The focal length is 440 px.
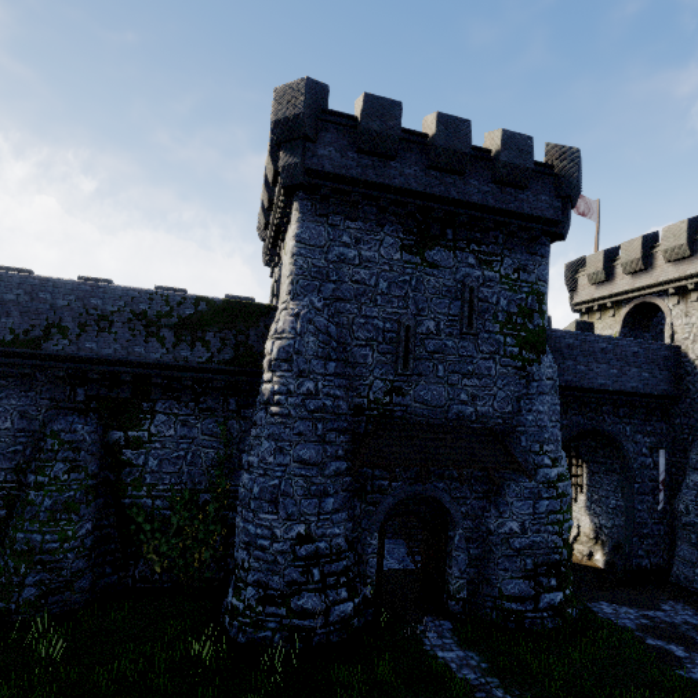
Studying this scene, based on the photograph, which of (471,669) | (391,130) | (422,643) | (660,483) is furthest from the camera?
(660,483)

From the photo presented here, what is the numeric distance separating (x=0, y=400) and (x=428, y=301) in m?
14.6

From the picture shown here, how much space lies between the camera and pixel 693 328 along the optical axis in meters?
21.1

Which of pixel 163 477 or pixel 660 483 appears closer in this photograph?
pixel 163 477

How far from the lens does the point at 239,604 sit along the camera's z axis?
41.9 feet

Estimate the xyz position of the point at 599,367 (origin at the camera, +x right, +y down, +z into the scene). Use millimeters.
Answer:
(11767, 872, 20334)

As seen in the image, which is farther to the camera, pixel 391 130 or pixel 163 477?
pixel 163 477

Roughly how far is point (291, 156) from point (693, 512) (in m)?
22.6

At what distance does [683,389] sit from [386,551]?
1660 centimetres

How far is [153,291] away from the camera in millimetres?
15768

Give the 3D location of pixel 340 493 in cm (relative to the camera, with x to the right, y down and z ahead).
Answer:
(-27, 450, 1369)

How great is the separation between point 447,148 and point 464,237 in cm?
302

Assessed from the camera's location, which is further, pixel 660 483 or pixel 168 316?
pixel 660 483

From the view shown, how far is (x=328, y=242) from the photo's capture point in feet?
48.4

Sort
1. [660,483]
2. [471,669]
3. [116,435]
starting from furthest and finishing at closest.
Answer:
[660,483], [116,435], [471,669]

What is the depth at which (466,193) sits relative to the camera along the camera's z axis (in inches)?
614

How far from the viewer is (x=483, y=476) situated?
50.5 ft

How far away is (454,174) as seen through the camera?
15492 millimetres

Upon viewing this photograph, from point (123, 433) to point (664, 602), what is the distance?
2181cm

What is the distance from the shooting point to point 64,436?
14.4 m

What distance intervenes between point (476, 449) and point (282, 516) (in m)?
6.74

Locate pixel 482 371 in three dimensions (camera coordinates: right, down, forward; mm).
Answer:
(4804, 819, 15720)

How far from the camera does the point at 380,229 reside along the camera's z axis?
15.2 m
